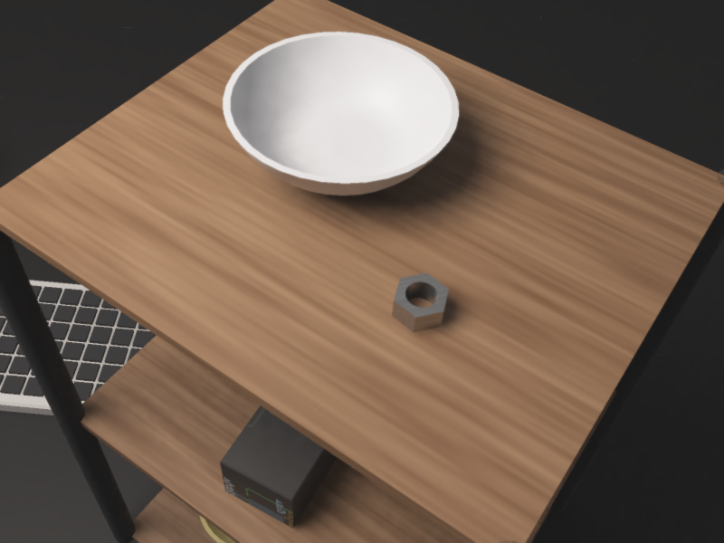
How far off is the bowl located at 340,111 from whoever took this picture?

about 382mm

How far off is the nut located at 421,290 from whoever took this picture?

about 314mm

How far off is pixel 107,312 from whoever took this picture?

about 720mm

